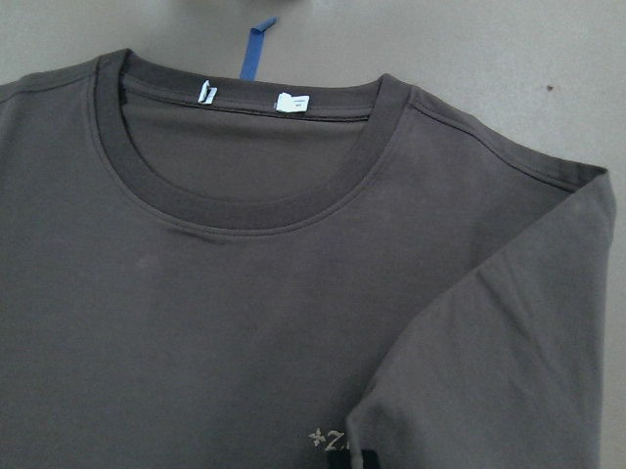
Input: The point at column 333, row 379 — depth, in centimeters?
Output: ~23.3cm
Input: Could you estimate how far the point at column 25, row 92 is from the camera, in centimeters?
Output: ~29.7cm
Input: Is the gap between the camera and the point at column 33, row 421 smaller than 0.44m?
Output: Yes
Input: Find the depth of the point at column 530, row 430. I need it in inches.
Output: ~8.4in
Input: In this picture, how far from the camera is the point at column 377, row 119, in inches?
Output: ~10.9in
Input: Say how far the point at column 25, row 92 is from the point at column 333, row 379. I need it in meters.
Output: ~0.269m
